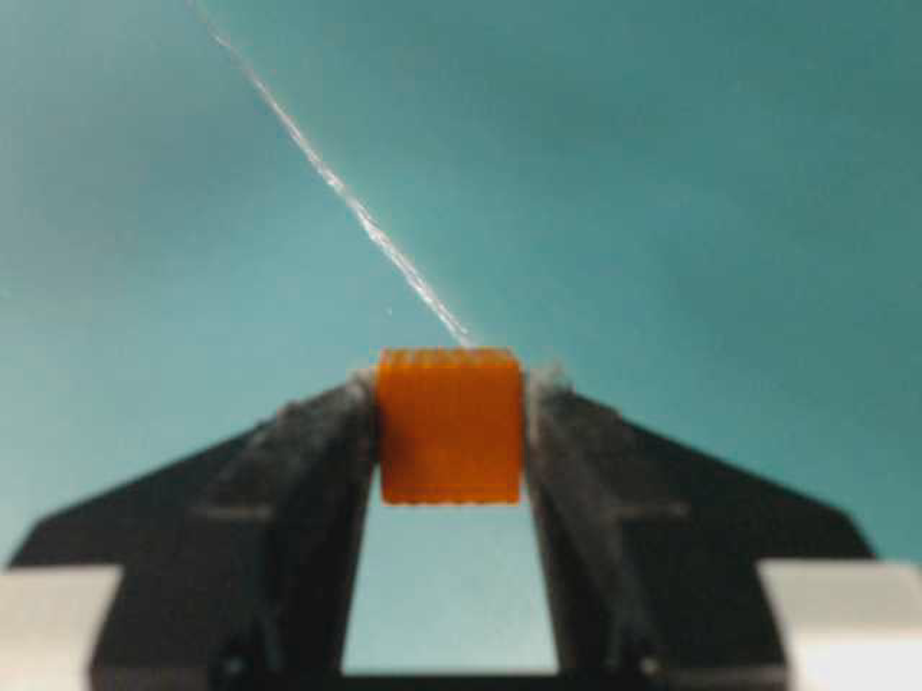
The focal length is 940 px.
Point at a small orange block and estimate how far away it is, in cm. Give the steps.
Location: (447, 426)
Endpoints: (449, 349), (452, 503)
Span in pixels = sqrt((452 - 449)^2 + (503 - 349)^2) = 154 px
Actual span: about 2.5 cm
Depth = focal length * actual span / span in pixels = 940 * 2.5 / 154 = 15.3 cm
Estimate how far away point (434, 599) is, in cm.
35.1
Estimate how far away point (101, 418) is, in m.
0.348
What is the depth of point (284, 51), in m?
0.368
